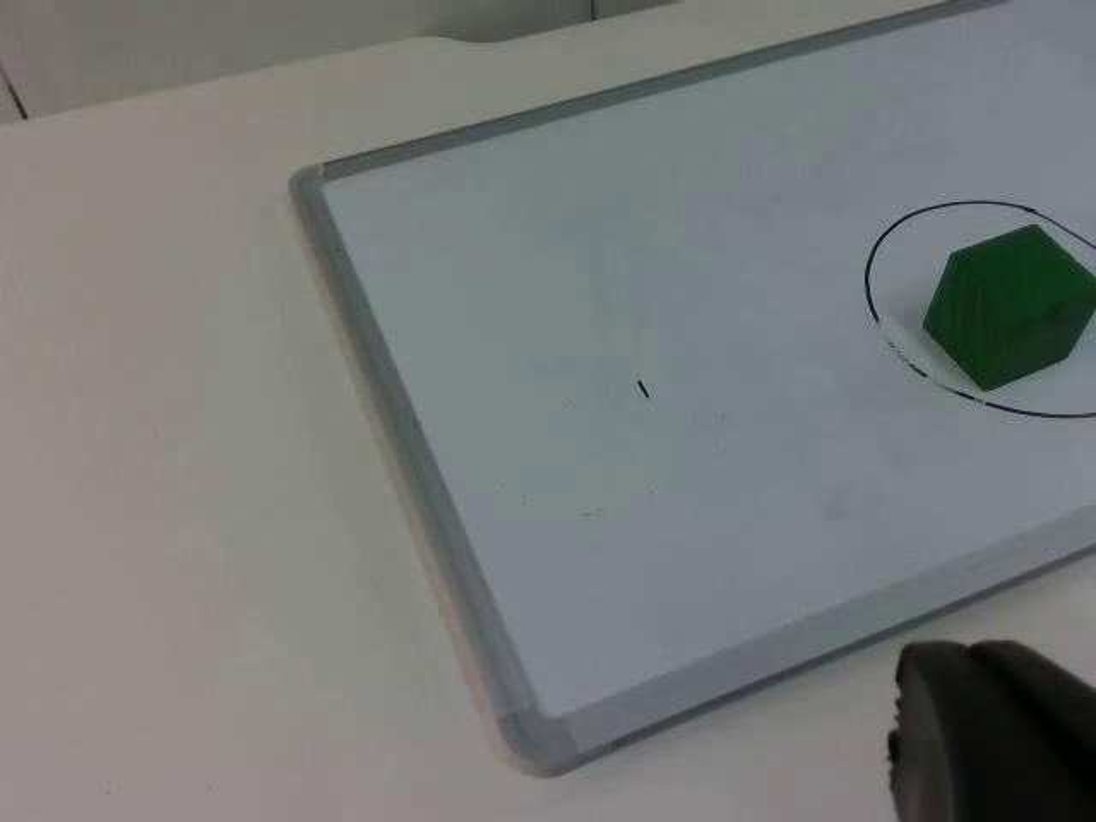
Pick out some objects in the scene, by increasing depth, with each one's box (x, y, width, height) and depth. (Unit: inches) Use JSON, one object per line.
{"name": "green block", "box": [923, 226, 173, 164], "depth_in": 18.6}
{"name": "whiteboard", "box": [295, 0, 801, 772], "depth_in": 19.3}

